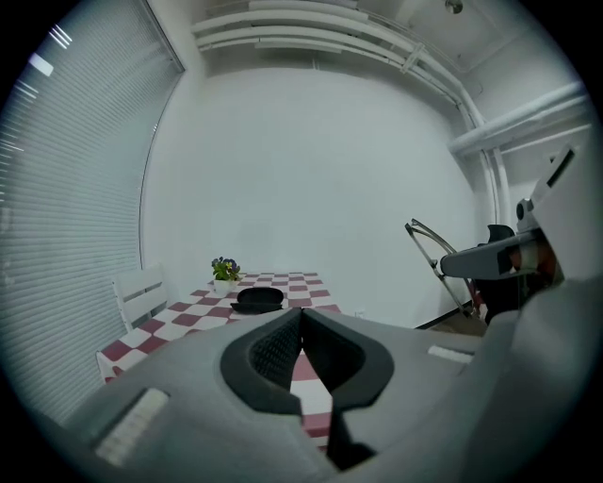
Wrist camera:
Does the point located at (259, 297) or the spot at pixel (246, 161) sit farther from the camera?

Between the point located at (259, 297) and the spot at pixel (246, 161), the object deeper in the scene is the spot at pixel (246, 161).

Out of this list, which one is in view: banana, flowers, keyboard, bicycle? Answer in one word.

Flowers

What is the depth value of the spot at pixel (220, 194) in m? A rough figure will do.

Measured from the camera, the spot at pixel (220, 194) is 0.83 m away.

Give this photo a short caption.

Gripper facing a checkered table

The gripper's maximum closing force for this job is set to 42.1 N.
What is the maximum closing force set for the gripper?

The maximum closing force is set to 42.1 N.

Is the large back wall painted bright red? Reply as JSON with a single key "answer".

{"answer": "no"}

